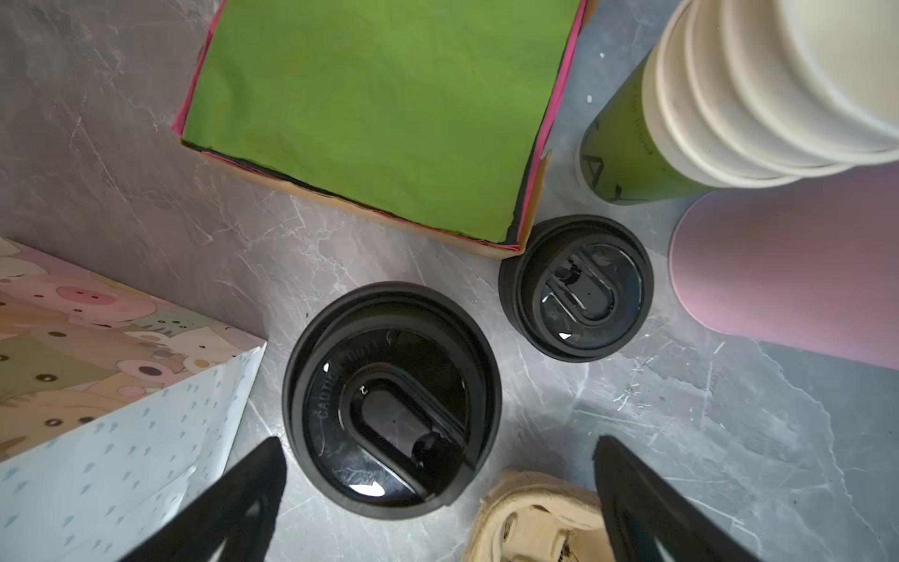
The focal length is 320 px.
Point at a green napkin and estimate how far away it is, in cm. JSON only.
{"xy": [385, 100], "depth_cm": 19.7}
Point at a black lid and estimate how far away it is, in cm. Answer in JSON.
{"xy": [576, 287], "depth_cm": 18.7}
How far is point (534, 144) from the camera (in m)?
0.204
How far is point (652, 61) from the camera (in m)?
0.140
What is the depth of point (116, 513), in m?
0.139
